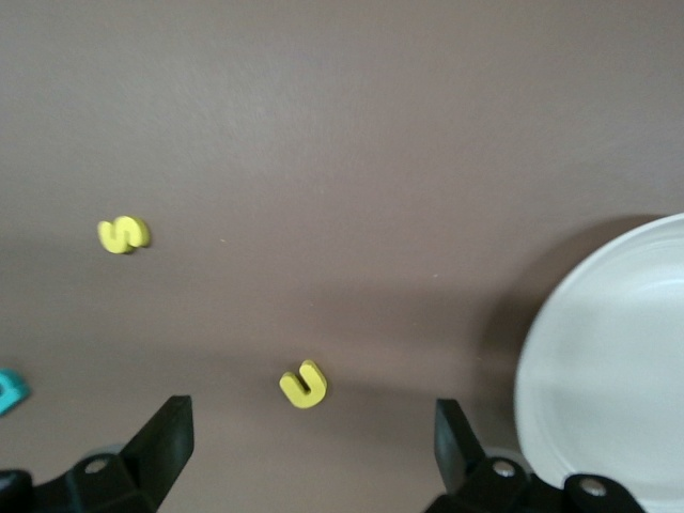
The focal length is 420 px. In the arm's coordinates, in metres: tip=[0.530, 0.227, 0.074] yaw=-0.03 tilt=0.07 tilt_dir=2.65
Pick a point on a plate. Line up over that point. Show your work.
Plate: at (600, 379)
Going straight down, the gripper lands at: (334, 344)
Offset right in the image ≈ 0.155 m
Offset up in the image ≈ -0.019 m
Image right, in the arm's axes = (cos(yaw), sin(yaw)) = (cos(-0.03), sin(-0.03)) = (1.000, -0.030)
Image up, in the arm's axes = (-sin(yaw), cos(yaw)) = (0.030, 1.000)
Move = offset right * image right + offset up * image up = 0.155 * (1.000, -0.030) + (-0.019) * (0.030, 1.000) = (0.154, -0.024) m
Target = tip + move = (0.530, 0.227) + (0.154, -0.024) = (0.684, 0.203) m
Distance to move = sqrt(0.154^2 + (-0.024)^2) = 0.156 m
Lined up before moving (within 0.02 m)? 0.156 >= 0.02, so no
